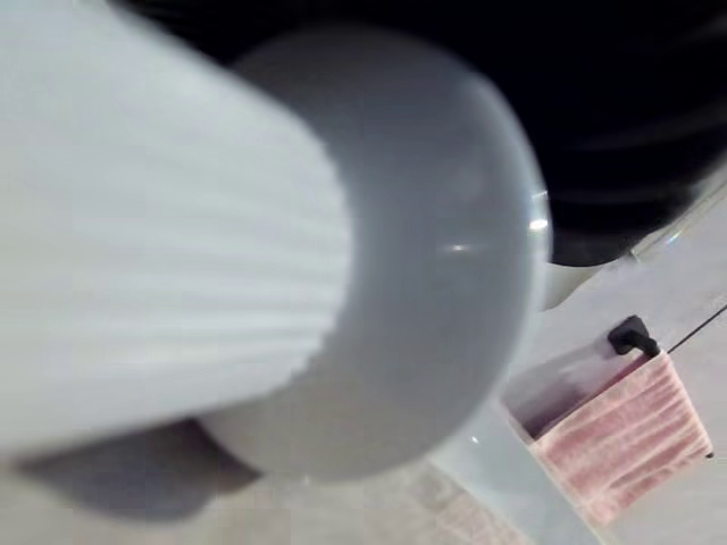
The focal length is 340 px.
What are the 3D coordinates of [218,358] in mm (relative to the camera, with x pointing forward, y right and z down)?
(40, -18, 9)

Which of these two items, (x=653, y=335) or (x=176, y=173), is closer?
(x=176, y=173)

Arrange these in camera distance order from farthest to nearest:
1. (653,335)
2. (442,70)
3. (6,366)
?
(653,335) > (442,70) > (6,366)

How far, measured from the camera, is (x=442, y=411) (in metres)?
0.049

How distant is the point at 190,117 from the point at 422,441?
0.049 metres

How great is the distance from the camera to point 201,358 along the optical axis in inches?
1.53

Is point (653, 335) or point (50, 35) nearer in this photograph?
point (50, 35)

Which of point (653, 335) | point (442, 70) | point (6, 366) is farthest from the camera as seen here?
point (653, 335)

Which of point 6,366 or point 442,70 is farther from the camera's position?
point 442,70

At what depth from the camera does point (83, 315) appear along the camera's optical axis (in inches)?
1.14

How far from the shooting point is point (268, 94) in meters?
0.050

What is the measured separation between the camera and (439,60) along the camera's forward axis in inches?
1.88

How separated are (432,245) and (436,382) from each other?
0.019 meters

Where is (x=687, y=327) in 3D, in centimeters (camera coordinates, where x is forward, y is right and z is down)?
(64.0, 58.7, 8.2)

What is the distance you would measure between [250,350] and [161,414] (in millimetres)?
13

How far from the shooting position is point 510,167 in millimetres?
46

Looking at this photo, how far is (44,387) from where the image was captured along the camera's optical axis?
3.0 cm

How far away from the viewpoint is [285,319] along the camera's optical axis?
0.148ft

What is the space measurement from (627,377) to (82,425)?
0.793 metres

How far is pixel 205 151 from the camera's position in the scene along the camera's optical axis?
0.034 metres

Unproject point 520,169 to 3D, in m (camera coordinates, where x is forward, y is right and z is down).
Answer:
(0.046, 0.020, -0.015)

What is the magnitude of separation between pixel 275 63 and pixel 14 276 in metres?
0.042
